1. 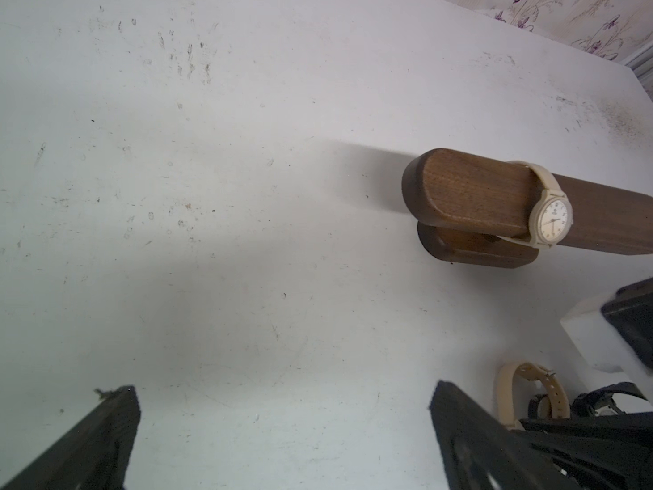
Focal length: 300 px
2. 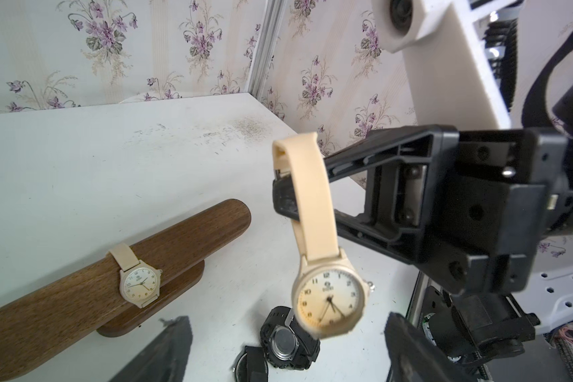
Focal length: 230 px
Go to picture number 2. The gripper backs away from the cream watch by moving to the right.
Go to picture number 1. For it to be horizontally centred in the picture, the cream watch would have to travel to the left.
